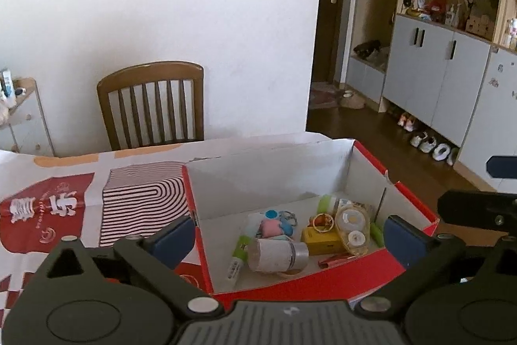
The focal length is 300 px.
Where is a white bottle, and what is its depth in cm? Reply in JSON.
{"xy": [279, 253], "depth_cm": 33.0}
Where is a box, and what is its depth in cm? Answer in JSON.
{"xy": [355, 157], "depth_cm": 48.3}
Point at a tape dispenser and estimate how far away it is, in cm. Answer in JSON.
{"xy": [353, 228], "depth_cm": 38.9}
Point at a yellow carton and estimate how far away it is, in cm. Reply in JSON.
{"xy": [322, 240], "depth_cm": 38.7}
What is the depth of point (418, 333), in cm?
4.7
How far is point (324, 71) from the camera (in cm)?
316.4
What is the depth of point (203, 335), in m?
0.05
